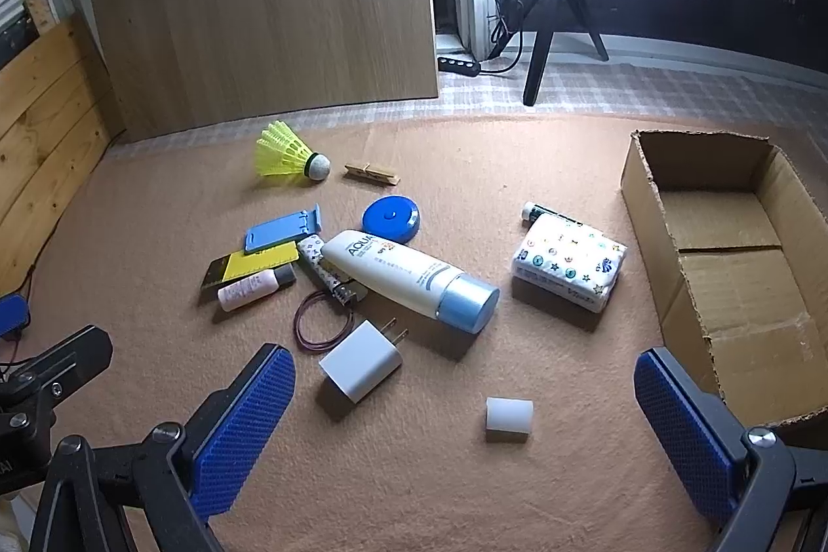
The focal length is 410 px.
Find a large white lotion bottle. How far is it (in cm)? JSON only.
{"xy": [409, 278], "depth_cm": 28.3}
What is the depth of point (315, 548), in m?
0.185
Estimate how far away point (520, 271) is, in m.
0.299
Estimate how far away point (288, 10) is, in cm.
41.8
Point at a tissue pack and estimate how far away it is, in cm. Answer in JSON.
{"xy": [570, 262], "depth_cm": 28.6}
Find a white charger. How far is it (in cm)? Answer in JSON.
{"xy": [360, 360], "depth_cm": 25.3}
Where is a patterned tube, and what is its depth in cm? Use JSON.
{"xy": [324, 265], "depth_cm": 31.8}
